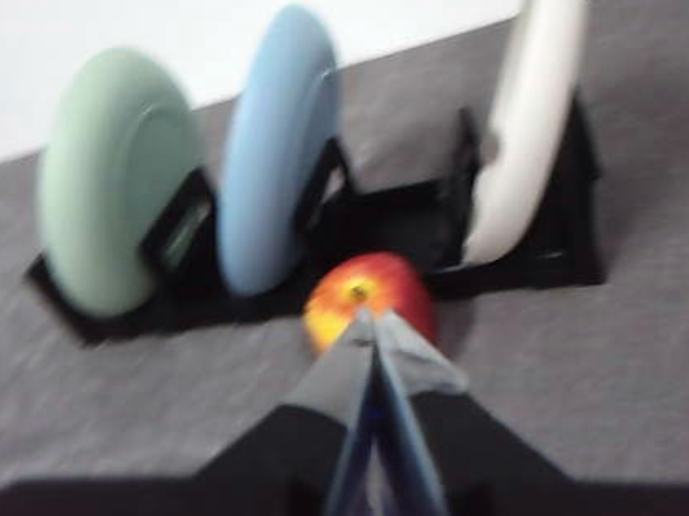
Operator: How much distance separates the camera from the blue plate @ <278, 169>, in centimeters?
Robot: Somewhere near 41.8 centimeters.
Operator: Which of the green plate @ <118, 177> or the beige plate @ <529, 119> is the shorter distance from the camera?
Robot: The beige plate is the nearer one.
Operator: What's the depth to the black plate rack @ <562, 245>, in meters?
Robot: 0.435 meters, roughly.
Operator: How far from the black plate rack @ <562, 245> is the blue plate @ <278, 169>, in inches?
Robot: roughly 6.7 inches
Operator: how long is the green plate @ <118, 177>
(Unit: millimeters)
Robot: I'd put the green plate @ <118, 177> at 174 millimeters.
